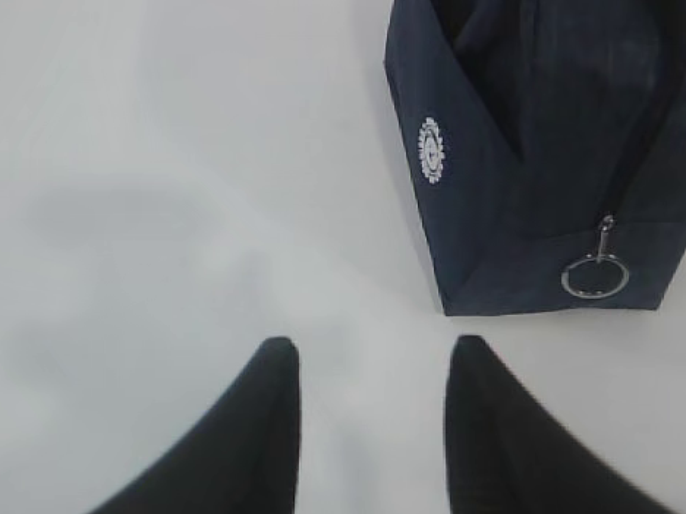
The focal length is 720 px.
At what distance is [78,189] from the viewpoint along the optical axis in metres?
0.419

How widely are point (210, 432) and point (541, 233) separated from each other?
24.2 centimetres

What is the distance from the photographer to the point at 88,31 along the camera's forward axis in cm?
49.6

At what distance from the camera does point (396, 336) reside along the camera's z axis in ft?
1.214

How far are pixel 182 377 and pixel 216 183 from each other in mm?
121

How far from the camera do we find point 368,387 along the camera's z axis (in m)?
0.355

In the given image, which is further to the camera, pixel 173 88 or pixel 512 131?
pixel 173 88

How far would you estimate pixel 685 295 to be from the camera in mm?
386

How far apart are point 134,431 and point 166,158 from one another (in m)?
0.166

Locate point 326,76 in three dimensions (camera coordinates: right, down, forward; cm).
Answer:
(-1.1, -12.0, 47.4)

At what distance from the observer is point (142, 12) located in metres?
0.508

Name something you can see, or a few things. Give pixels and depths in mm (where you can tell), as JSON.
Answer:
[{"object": "metal ring", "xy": [585, 278]}, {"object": "little round white logo", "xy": [433, 148], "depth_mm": 354}]

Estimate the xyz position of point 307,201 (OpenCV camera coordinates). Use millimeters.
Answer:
(-21, -32, 416)

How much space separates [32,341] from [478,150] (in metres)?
0.236

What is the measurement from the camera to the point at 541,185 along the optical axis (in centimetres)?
28.7

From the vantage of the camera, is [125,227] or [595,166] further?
[125,227]

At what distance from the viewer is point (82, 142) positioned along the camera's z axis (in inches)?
17.30
